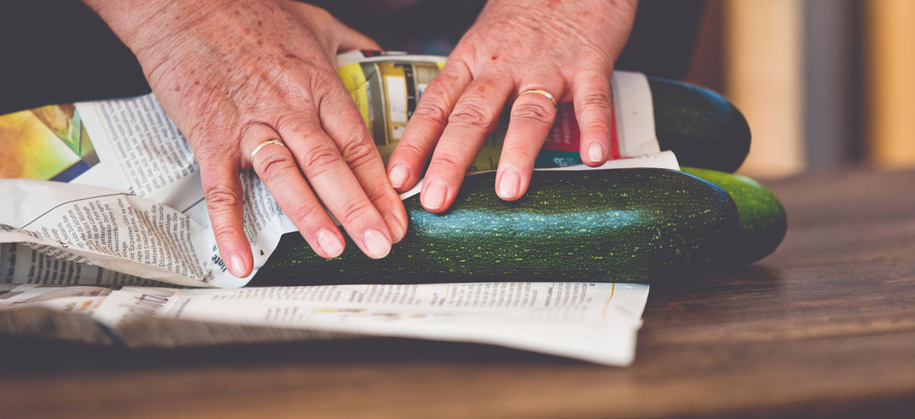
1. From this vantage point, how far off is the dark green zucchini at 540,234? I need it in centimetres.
~34.0 centimetres.
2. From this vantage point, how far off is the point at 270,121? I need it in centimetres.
~36.3 centimetres.
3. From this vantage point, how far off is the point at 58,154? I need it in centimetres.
~38.3 centimetres.
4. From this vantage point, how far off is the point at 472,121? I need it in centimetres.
~36.8 centimetres.
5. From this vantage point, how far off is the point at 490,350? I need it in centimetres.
~25.9 centimetres.
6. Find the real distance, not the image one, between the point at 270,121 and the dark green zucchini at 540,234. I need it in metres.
~0.149 metres.
